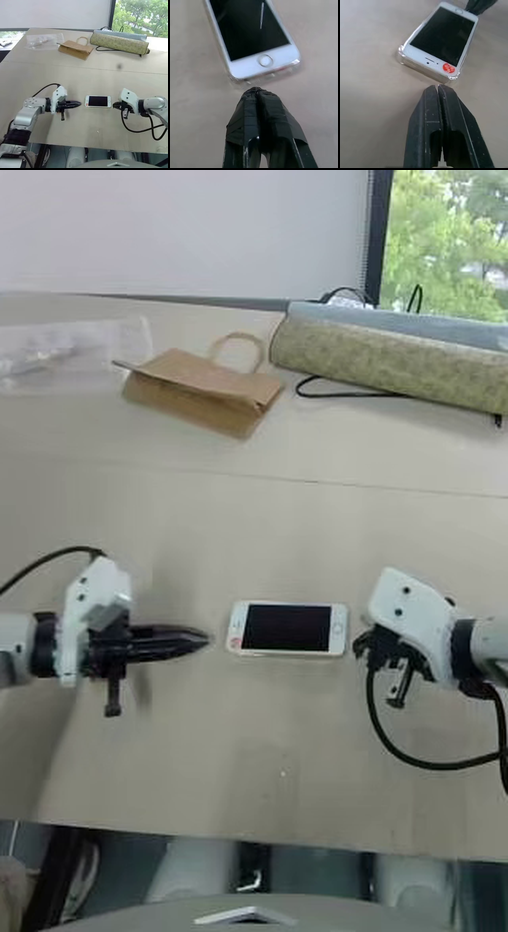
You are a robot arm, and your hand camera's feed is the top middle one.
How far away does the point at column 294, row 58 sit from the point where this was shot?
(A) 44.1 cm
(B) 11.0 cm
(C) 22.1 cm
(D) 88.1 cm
(B)
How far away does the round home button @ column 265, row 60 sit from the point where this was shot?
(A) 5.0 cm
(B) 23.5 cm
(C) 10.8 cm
(C)
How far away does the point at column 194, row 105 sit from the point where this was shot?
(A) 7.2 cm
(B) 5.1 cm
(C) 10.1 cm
(C)
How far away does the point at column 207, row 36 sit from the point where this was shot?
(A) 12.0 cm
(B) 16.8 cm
(A)
